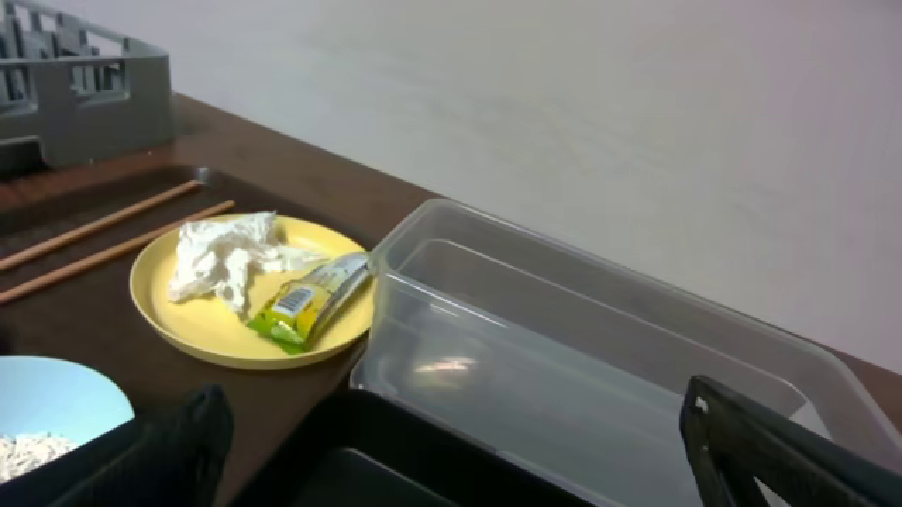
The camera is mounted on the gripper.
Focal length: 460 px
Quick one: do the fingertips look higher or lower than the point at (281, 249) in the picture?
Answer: lower
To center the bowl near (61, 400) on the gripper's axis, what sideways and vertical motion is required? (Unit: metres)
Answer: left 0.187 m and down 0.085 m
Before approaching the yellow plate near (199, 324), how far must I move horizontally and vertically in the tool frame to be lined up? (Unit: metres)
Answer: left 0.173 m and down 0.106 m
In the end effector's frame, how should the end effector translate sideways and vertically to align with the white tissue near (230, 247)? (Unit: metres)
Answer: left 0.174 m and down 0.076 m
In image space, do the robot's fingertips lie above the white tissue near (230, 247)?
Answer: no
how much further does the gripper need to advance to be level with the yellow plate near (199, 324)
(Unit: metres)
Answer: 0.193 m
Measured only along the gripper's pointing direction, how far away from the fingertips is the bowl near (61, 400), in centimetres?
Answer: 9.6 cm
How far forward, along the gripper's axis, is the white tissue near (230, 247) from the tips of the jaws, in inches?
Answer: 10.2 in
